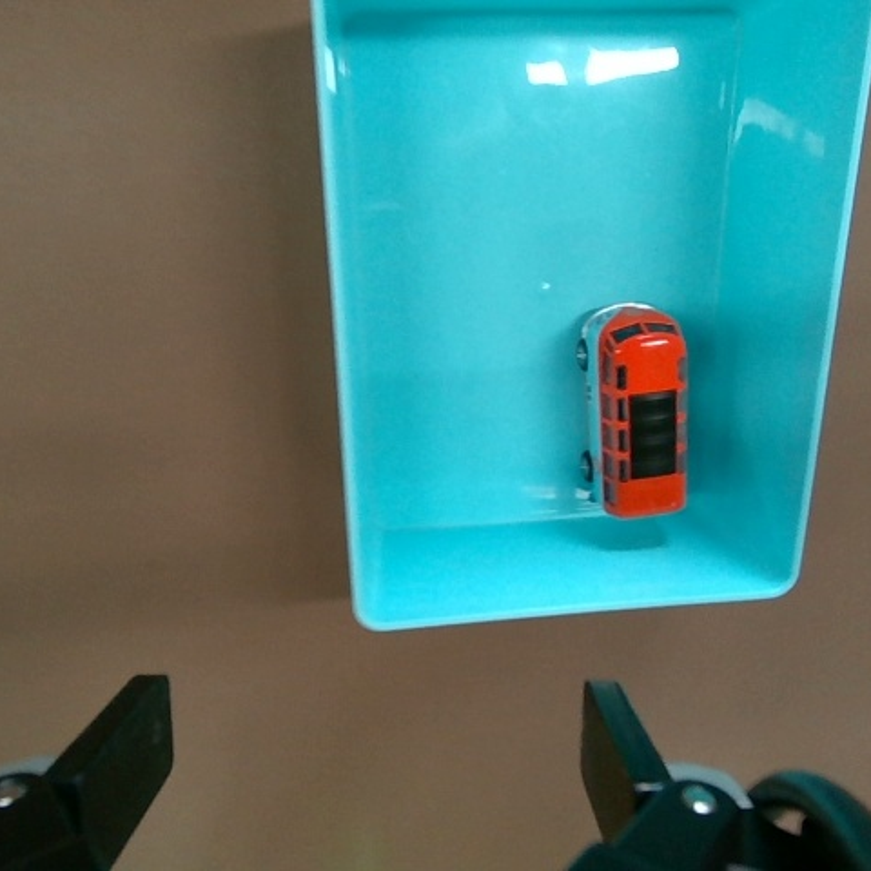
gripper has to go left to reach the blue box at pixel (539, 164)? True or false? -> False
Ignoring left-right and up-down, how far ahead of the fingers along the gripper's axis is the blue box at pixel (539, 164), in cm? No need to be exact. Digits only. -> 26
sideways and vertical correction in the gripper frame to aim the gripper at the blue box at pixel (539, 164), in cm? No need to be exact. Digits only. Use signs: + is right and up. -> 8, 19
